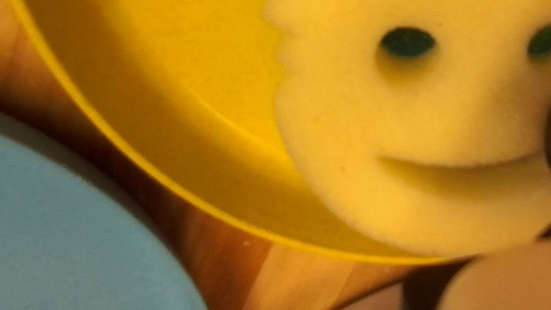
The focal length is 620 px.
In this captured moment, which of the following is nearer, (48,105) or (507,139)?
(507,139)

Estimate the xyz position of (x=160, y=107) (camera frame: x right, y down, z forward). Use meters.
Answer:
(-0.033, -0.014, 0.186)

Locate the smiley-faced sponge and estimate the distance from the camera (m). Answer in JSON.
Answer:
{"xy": [414, 110], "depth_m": 0.147}

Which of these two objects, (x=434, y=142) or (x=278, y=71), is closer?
(x=434, y=142)

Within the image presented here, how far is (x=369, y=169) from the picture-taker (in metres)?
0.155

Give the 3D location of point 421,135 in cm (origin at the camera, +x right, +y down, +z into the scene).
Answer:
(3.6, -0.5, 15.0)

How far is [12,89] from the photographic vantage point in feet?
0.618

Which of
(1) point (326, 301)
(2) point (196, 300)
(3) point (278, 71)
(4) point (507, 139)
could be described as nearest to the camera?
(4) point (507, 139)

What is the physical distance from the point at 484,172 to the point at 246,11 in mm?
79

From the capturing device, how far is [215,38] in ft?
0.591

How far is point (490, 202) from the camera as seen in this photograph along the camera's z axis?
0.159 meters

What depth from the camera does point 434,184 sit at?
159mm

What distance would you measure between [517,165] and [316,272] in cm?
11.0

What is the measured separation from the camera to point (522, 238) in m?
0.165

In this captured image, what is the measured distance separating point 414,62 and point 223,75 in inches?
2.43

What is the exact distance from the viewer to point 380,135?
15.0cm

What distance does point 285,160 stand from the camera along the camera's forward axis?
207 mm

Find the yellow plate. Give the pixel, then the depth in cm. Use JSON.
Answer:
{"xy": [143, 21], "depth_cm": 17.5}

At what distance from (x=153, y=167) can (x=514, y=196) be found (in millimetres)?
98
